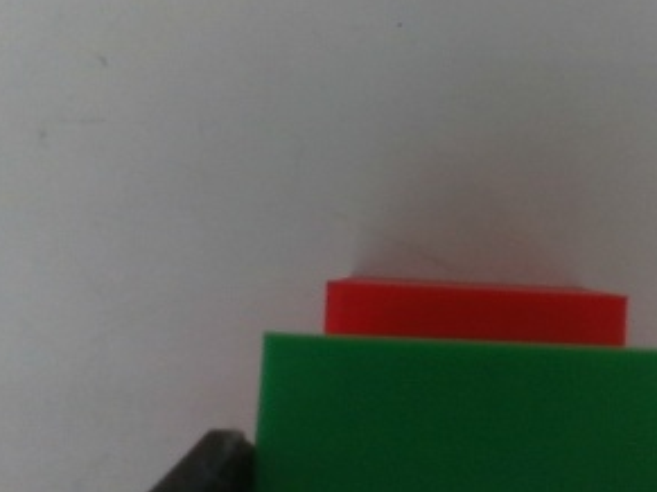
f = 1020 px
what depth is pixel <610, 84> at
[inches]
8.5 inches.
Give the depth of pixel <491, 441> relative to the camera. [inches]
4.4 inches.
I'd like the distance from the camera to pixel <601, 177>. [inches]
8.5 inches.
What distance separates pixel <184, 91> from the camera, in inches?
8.9 inches.
What's the camera depth reading for pixel <312, 215>, in inches?
8.8 inches.
Pixel <86, 305> — depth, in inches?
9.0 inches.
More than 6 inches between the camera and pixel <161, 359>?
Yes.
